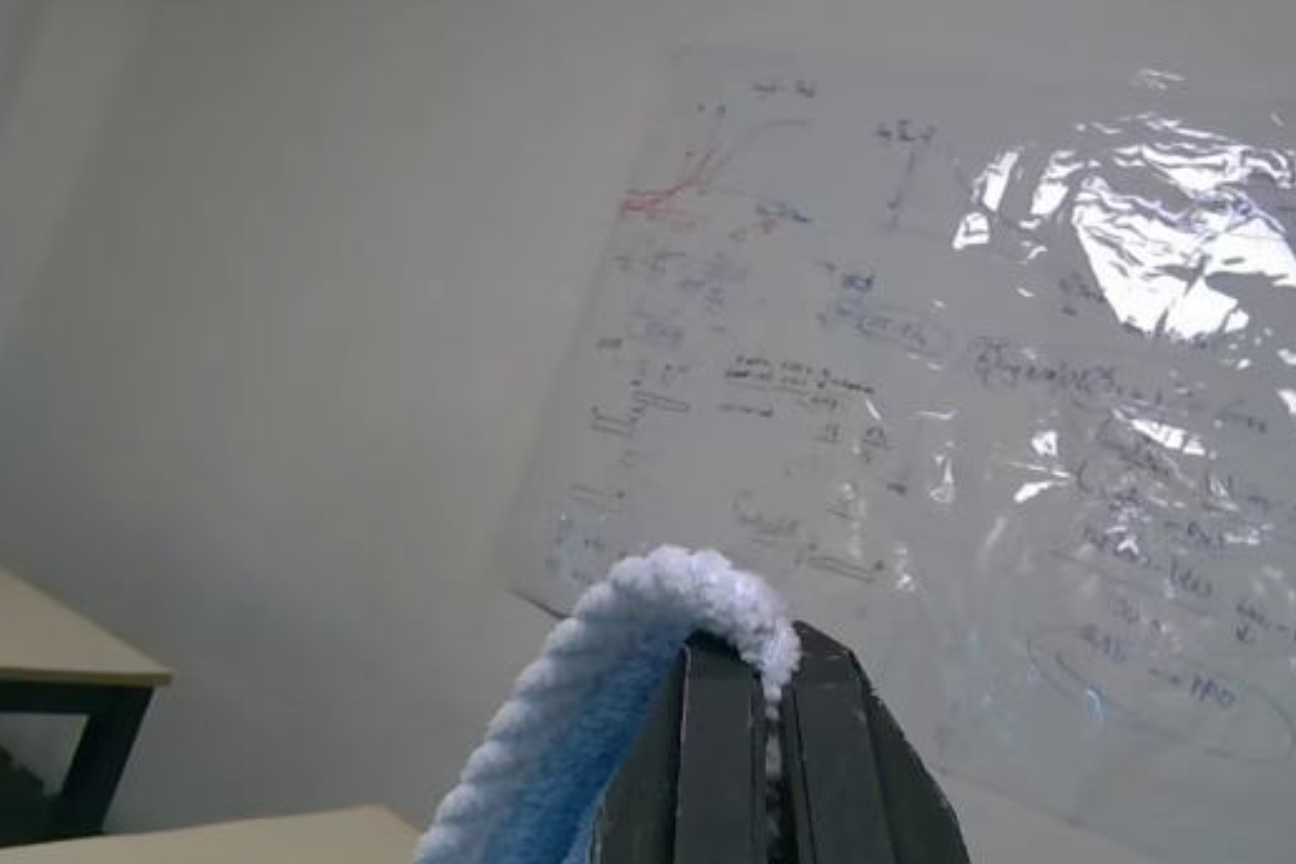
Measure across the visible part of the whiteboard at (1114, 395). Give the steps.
Real span ≈ 79.6 cm
Opposite edges: (976, 780), (1223, 97)
Span in the image = √((1223 - 976)² + (780 - 97)²) = 726 px
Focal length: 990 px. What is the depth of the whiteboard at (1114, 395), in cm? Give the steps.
Distance from the camera = focal length × real span / span in the image = 990 × 79.6 / 726 = 108.5 cm
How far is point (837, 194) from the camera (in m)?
1.237
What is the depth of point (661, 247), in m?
1.331
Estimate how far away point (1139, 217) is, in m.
1.090
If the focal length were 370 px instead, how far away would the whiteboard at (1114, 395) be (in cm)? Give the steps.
Distance from the camera = focal length × real span / span in the image = 370 × 79.6 / 726 = 40.6 cm
